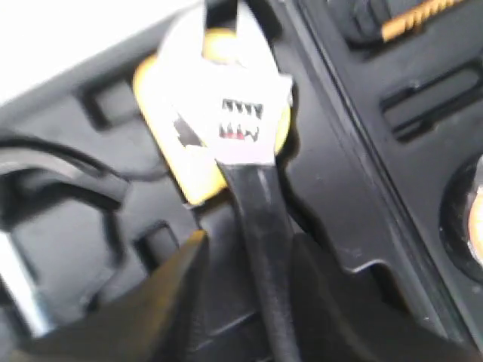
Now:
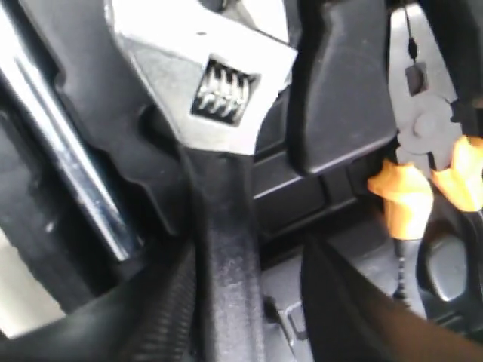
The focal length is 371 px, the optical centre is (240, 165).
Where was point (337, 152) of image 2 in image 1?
[229, 319]
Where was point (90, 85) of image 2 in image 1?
[51, 283]
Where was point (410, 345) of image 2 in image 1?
on the gripper
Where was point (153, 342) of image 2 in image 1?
on the gripper
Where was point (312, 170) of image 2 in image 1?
[211, 334]
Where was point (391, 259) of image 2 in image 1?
out of view
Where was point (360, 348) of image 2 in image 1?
on the gripper
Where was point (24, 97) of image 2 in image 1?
[12, 294]
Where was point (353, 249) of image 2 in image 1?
out of view
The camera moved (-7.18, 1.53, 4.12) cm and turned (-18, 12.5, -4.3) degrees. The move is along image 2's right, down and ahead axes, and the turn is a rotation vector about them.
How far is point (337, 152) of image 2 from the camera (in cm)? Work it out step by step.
Match in image 1: (229, 319)
Lens distortion: small
Without the rotation = (229, 319) rotated by (18, -12.5, 4.3) degrees = (143, 193)
Disparity in x = 143 - 337 = -194 px
Pixels from centre = 143 - 240 = -97 px
Depth = (focal length * move right - pixels from centre * move ahead) / disparity = (371 * (-7.18) - (-97) * 4.12) / (-194) = (-2663.78 - (-399.64)) / (-194) = -2264.14 / (-194) = 11.7 cm
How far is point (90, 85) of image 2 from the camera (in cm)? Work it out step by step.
Match in image 1: (51, 283)
Lens distortion: small
Without the rotation = (51, 283) rotated by (18, -12.5, 4.3) degrees = (-59, 152)
Disparity in x = -59 - 90 = -149 px
Pixels from centre = -59 - 240 = -299 px
Depth = (focal length * move right - pixels from centre * move ahead) / disparity = (371 * (-7.18) - (-299) * 4.12) / (-149) = (-2663.78 - (-1231.88)) / (-149) = -1431.9 / (-149) = 9.6 cm
